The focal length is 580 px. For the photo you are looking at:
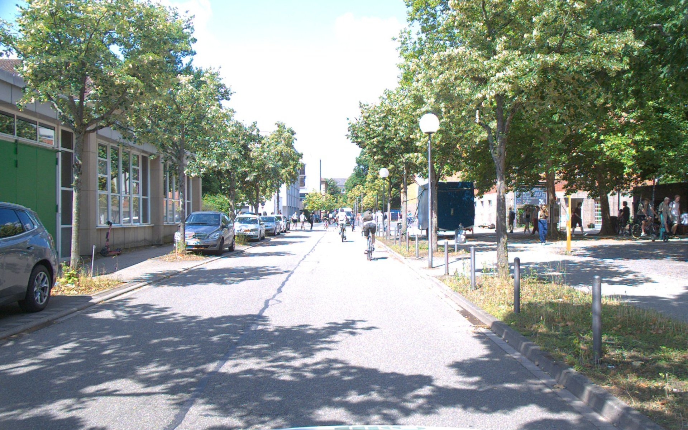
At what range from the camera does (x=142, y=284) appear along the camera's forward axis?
41.8ft

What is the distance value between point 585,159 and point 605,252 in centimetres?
1684

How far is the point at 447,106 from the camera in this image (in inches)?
481

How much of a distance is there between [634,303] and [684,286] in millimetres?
2778

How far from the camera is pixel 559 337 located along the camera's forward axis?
22.4 feet

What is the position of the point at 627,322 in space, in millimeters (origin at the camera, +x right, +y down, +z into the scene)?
(3468, 1322, 7220)

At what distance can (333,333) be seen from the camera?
749 centimetres

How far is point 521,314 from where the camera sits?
8.12 m

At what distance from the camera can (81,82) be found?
463 inches

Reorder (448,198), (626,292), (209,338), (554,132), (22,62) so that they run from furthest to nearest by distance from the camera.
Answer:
(448,198) → (554,132) → (22,62) → (626,292) → (209,338)

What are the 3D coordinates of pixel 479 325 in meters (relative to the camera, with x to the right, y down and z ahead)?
(1.81, 1.51, 8.06)

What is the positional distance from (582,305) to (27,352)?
743 centimetres

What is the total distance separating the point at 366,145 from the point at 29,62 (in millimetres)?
20219

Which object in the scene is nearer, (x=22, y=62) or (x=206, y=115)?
(x=22, y=62)

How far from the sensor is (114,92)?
12.2 m

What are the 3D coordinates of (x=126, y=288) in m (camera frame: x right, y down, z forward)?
(-4.71, 1.55, 12.19)

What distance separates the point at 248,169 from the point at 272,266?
2059 centimetres

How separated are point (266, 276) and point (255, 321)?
621cm

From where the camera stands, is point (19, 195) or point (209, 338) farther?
point (19, 195)

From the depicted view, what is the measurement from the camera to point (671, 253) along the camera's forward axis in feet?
55.9

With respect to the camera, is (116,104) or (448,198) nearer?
(116,104)

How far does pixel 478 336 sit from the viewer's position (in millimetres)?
7373

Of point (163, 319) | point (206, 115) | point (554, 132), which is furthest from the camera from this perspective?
point (554, 132)
